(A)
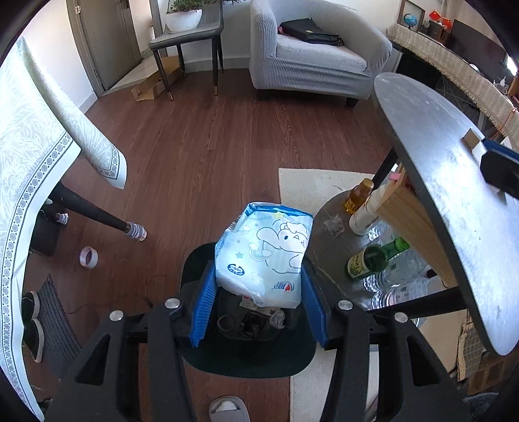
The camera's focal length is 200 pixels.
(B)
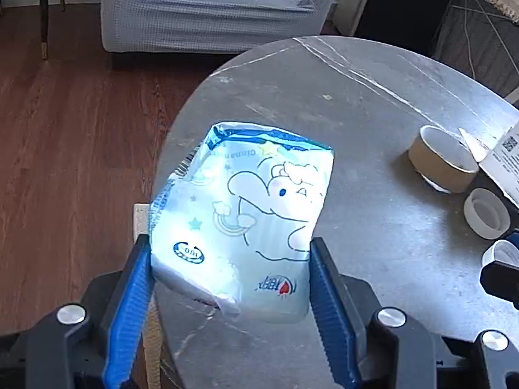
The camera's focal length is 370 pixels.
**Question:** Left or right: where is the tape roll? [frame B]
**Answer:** right

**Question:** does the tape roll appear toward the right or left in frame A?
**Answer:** left

